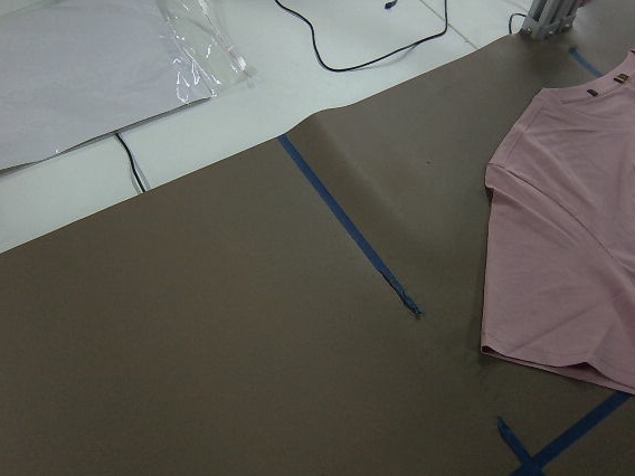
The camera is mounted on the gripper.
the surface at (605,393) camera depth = 43.8 cm
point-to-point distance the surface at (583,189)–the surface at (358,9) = 51.3 cm
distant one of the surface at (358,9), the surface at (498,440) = the surface at (358,9)
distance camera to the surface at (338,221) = 52.1 cm
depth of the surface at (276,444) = 41.1 cm
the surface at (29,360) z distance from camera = 44.0 cm
